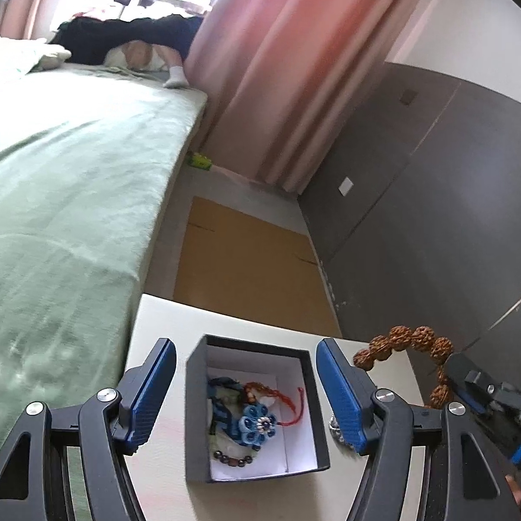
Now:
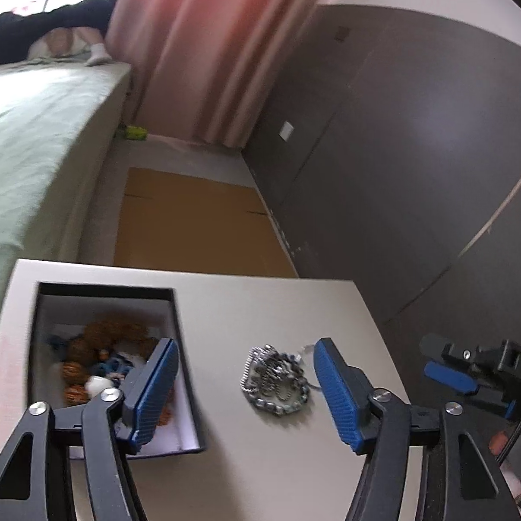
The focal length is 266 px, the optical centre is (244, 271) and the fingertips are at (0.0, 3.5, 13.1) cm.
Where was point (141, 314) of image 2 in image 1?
[267, 365]
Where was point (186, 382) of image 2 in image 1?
[314, 421]
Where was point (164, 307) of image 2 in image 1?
[293, 363]
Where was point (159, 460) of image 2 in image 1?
[268, 481]
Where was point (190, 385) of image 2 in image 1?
[322, 424]
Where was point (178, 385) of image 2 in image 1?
[304, 422]
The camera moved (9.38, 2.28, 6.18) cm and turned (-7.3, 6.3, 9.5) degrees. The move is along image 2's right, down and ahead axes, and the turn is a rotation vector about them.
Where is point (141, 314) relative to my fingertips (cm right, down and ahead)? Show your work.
Same point in image 1: (267, 365)
Lens distortion: too large to triangulate
Estimated depth ≈ 18.9 cm
Right of the camera ≈ -7.8 cm
Down from the camera ≈ 3.3 cm
From the fingertips = (right, down, depth) − fingertips = (-7.8, 3.3, 18.9) − (0.0, 3.5, 13.1) = (-7.8, -0.2, 5.8) cm
Is that point where the fingertips would close? no
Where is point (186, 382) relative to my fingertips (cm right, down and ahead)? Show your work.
Same point in image 1: (314, 421)
Lens distortion: too large to triangulate
Estimated depth ≈ 15.3 cm
Right of the camera ≈ -3.6 cm
Down from the camera ≈ 6.9 cm
From the fingertips = (right, down, depth) − fingertips = (-3.6, 6.9, 15.3) − (0.0, 3.5, 13.1) = (-3.6, 3.4, 2.2) cm
Is that point where the fingertips would close? no
